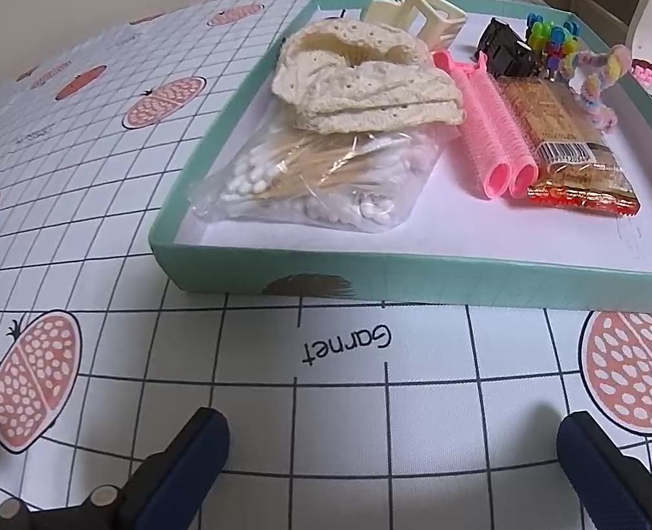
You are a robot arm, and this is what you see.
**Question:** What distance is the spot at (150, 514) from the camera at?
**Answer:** Around 65 mm.

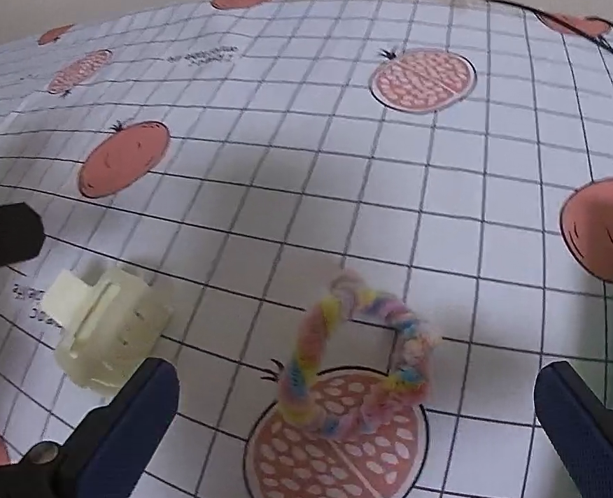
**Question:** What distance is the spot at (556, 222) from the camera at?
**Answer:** Around 174 mm.

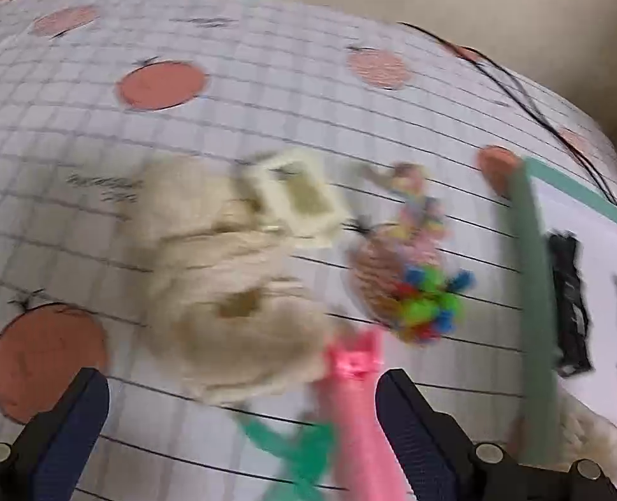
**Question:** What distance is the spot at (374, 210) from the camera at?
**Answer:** Around 243 mm.

